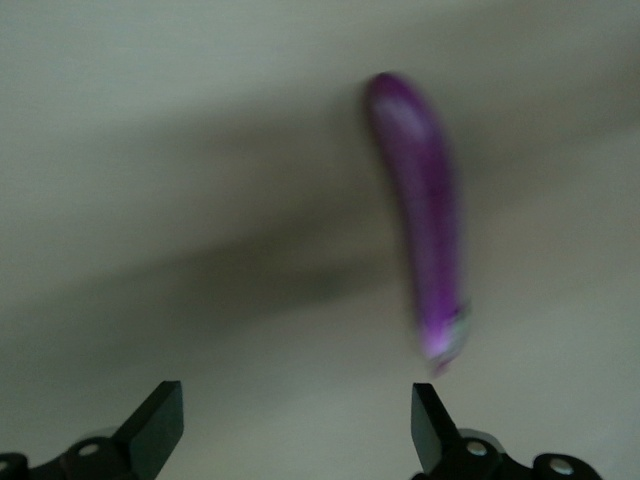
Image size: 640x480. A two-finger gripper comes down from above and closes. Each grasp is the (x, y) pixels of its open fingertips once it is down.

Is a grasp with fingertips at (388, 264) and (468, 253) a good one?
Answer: Yes

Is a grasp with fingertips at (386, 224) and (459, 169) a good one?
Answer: Yes

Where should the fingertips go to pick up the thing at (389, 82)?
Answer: [[385, 249], [467, 212]]

